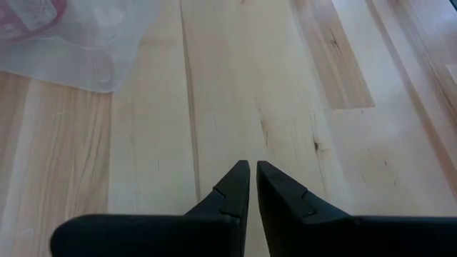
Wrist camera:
To center the gripper on the red can, go left or right?
Left.
In gripper-forward terms, how far away is the red can from the tips?
5.0 cm.
In the picture from the camera on the wrist, what's the up/down difference between the red can and the gripper's direction line?
Up 6.5 cm.
